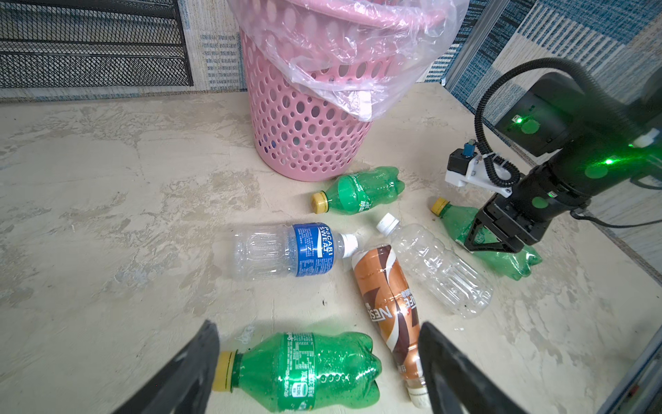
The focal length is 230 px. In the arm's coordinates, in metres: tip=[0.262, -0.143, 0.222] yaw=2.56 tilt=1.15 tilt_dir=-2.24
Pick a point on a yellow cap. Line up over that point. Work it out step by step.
Yellow cap: pixel (226, 358)
Where the gripper would land: (286, 369)
Offset right in the picture ~ -0.055 m
Offset up in the picture ~ 0.009 m
Picture right, in the arm's axes = (cos(yaw), sin(yaw)) = (cos(2.56), sin(2.56)) = (-0.836, 0.549)
Picture up, in the arm's axes = (-sin(yaw), cos(yaw)) = (-0.549, -0.836)
Move = offset right * picture right + offset up * picture up = -0.055 * (-0.836, 0.549) + 0.009 * (-0.549, -0.836) = (0.041, -0.038) m
New position = tip + move = (0.262, -0.143) + (0.041, -0.038) = (0.303, -0.181) m
Length of the move = sqrt(0.041**2 + (-0.038)**2) = 0.056 m
Lined up already (within 0.02 m)? 0.056 >= 0.02, so no
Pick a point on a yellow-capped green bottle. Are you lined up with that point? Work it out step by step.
Yellow-capped green bottle: pixel (511, 265)
Where the gripper would land: (286, 369)
Offset right in the picture ~ 0.325 m
Offset up in the picture ~ 0.121 m
Picture right, in the arm's axes = (cos(yaw), sin(yaw)) = (cos(2.56), sin(2.56)) = (-0.836, 0.549)
Picture up, in the arm's axes = (-sin(yaw), cos(yaw)) = (-0.549, -0.836)
Move = offset right * picture right + offset up * picture up = 0.325 * (-0.836, 0.549) + 0.121 * (-0.549, -0.836) = (-0.338, 0.077) m
New position = tip + move = (0.262, -0.143) + (-0.338, 0.077) = (-0.076, -0.066) m
Length of the move = sqrt((-0.338)**2 + 0.077**2) = 0.347 m
Lined up (within 0.02 m)? 0.347 >= 0.02, so no
